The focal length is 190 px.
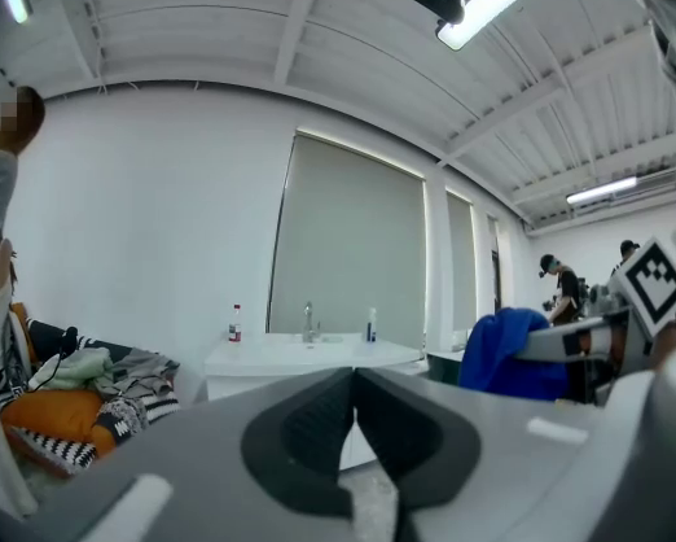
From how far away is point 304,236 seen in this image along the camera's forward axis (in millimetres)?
1497

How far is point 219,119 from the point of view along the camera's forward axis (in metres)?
1.163

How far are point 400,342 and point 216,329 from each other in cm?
151.0

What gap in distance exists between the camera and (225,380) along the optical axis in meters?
0.643

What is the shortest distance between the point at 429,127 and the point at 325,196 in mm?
1440

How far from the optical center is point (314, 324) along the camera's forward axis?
56.88 inches

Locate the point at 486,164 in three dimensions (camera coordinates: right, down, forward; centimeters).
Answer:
(198.6, -145.0, 203.2)

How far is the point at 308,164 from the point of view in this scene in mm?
1579

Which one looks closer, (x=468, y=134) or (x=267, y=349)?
(x=267, y=349)

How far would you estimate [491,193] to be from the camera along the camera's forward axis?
8.272ft

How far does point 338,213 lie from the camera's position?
162.5cm

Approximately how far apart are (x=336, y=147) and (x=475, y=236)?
2220 mm

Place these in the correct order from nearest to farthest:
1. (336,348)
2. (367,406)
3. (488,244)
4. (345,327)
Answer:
(367,406)
(336,348)
(345,327)
(488,244)

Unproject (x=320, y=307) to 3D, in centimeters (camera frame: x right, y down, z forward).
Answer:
(-13.5, 28.3, 147.7)

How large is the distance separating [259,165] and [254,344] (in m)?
1.194

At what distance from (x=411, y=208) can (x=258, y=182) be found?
1524mm

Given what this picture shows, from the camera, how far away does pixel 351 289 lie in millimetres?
1588

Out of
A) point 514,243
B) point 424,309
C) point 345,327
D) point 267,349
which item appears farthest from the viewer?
point 514,243

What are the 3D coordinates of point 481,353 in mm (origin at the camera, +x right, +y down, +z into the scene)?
(149, 87, 167)

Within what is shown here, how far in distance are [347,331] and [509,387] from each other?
1444 millimetres

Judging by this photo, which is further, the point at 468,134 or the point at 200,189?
the point at 468,134

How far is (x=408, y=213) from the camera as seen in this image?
1.937 meters

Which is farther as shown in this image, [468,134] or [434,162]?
[434,162]
